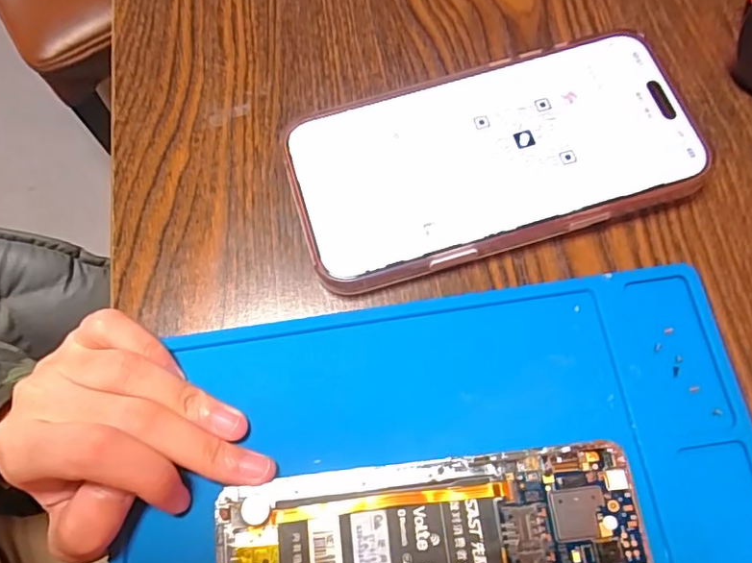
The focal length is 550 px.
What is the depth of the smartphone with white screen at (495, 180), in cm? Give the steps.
Opposite edges: (301, 220), (684, 110)
Real span ≈ 16.5 cm
Span in the image = √((684 − 301)² + (220 − 110)²) = 398 px
Depth = focal length × real span / span in the image = 550 × 16.5 / 398 = 22.8 cm
